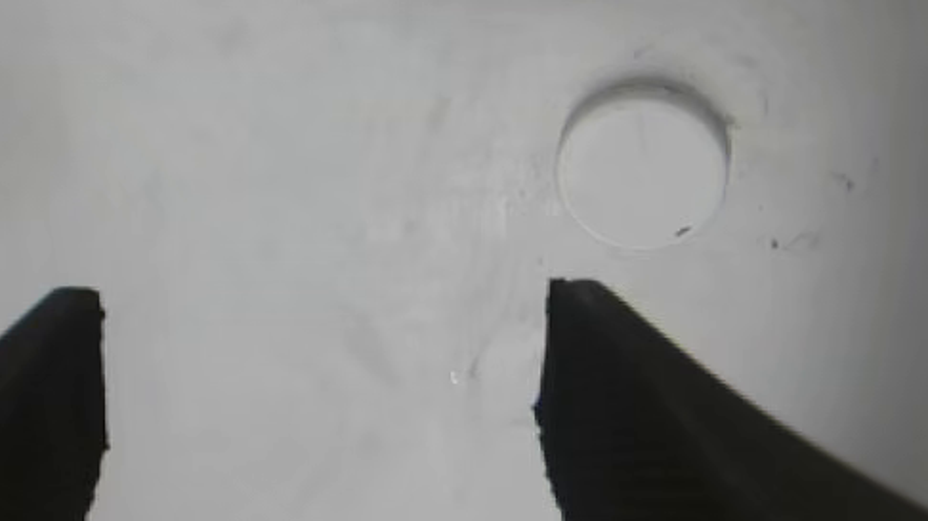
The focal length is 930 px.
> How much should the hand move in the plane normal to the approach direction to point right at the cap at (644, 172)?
8.3cm right; 2.9cm down.
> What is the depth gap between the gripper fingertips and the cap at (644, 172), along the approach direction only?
11.1cm.
